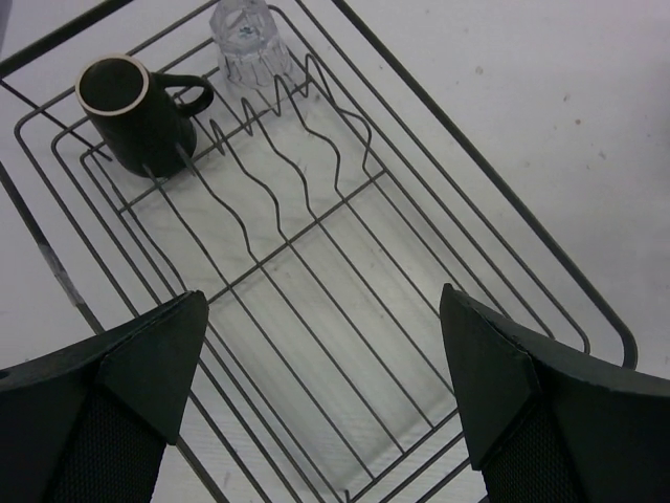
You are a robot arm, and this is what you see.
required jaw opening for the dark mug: 9 centimetres
